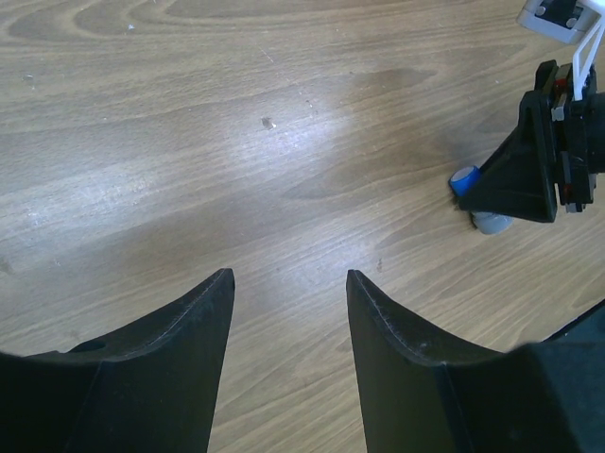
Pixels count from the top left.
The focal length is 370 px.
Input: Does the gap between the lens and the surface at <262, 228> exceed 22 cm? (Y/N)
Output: Y.
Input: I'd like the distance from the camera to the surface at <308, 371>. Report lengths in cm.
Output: 30.1 cm.
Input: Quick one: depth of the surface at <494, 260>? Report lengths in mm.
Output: 384 mm.
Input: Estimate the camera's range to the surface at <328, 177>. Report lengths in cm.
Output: 30.4 cm.
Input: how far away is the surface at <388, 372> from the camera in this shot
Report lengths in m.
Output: 0.075 m.
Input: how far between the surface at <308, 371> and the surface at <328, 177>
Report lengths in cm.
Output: 15.9 cm.
